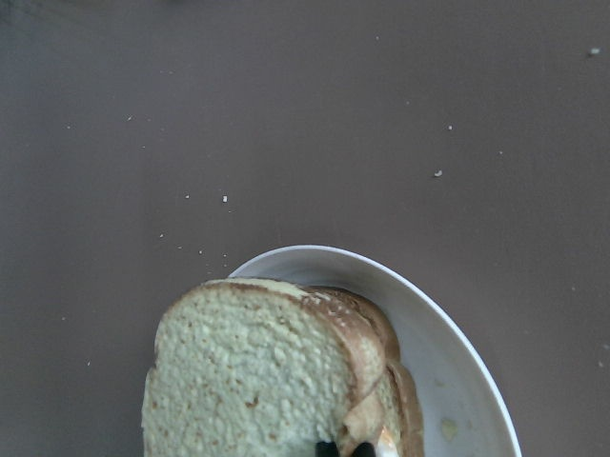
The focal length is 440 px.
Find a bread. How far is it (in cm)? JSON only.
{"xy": [270, 368], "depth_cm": 14.9}
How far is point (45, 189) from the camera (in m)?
0.47
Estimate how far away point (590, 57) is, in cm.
18.1
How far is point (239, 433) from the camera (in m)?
0.15
